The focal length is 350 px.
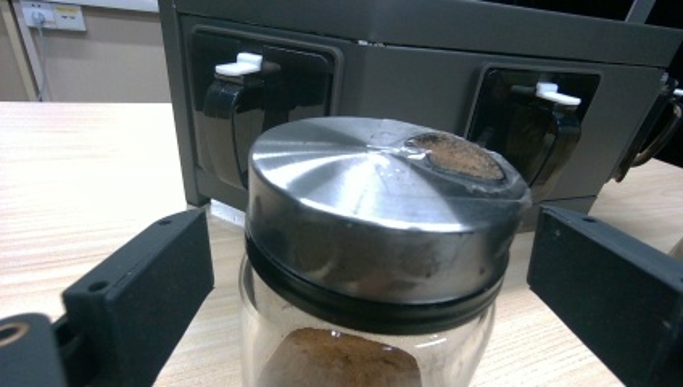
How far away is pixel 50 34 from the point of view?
1.335 metres

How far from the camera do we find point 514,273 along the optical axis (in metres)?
0.224

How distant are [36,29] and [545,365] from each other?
1.836 meters

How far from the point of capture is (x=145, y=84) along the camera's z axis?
5.032 feet

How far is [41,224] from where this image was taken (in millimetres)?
222

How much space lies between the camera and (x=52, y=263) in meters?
0.196

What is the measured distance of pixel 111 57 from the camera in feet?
4.728

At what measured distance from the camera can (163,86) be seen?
5.122 ft

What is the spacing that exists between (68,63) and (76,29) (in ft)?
0.458

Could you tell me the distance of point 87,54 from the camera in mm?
1404

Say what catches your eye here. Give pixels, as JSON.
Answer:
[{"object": "jar", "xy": [379, 242]}]

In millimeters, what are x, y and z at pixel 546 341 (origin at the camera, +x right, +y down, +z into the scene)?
(106, 76, 179)

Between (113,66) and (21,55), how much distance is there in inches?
11.33

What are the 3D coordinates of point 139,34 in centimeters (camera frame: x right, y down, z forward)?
(-84.0, -66.2, 144.1)

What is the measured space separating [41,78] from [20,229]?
62.79 inches
